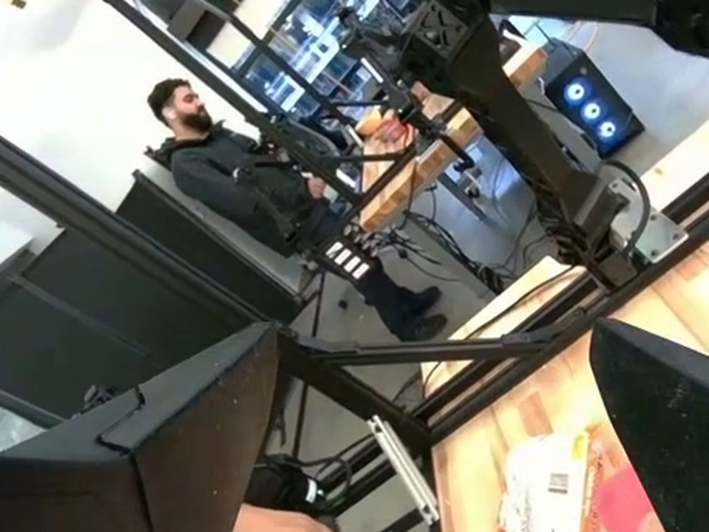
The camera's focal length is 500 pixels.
How far away does the point at <111, 353> sit from the point where this was shot? [meters] Answer in a sentence. Answer: The depth is 2.92 m.
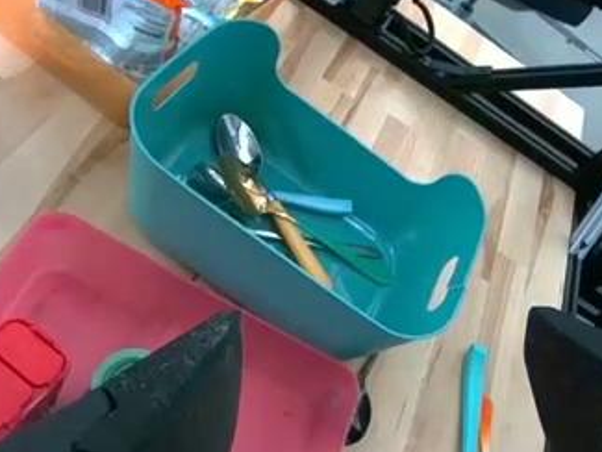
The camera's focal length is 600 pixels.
How far away does the point at <208, 73> sit from the point where this was shot? [meters] Answer in a sentence. Answer: The depth is 0.51 m.
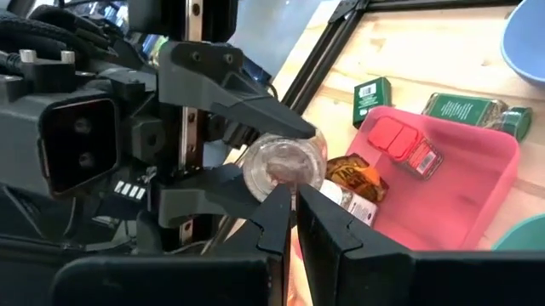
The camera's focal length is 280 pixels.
How far away does the point at <374, 246> sit from the point where this was shot? [meters] Answer in a sentence. Answer: The depth is 0.06 m.
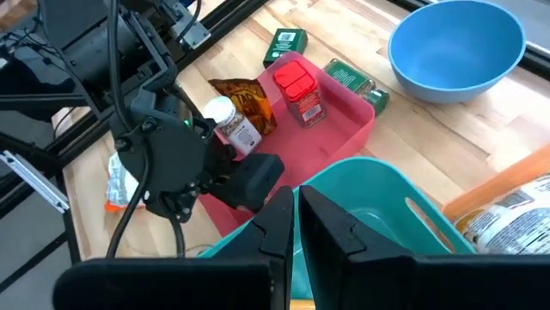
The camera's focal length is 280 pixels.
How far away does the point at <480, 48> sit from the point where this was shot? [meters] Answer in a sentence. Answer: The depth is 0.38 m.
